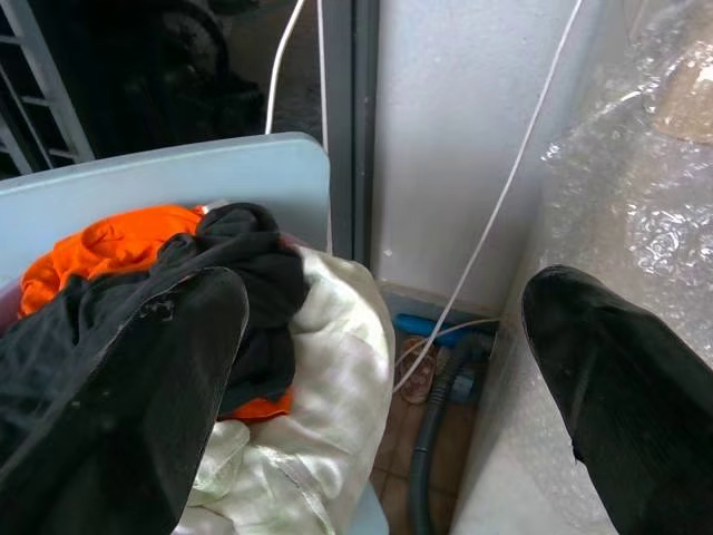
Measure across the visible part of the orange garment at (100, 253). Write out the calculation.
Actual size ~ 16.8 cm
Edges: (22, 284), (201, 215)
Apparent size = sqrt((201 - 22)**2 + (284 - 215)**2) = 192 px
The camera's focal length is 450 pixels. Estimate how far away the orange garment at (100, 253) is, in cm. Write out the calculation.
Distance from the camera = focal length * actual size / apparent size = 450 * 16.8 / 192 = 39.4 cm
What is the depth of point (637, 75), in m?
0.214
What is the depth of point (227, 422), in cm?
26.6
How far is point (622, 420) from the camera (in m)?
0.070
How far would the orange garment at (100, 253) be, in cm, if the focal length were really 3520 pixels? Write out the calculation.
Distance from the camera = focal length * actual size / apparent size = 3520 * 16.8 / 192 = 308.0 cm
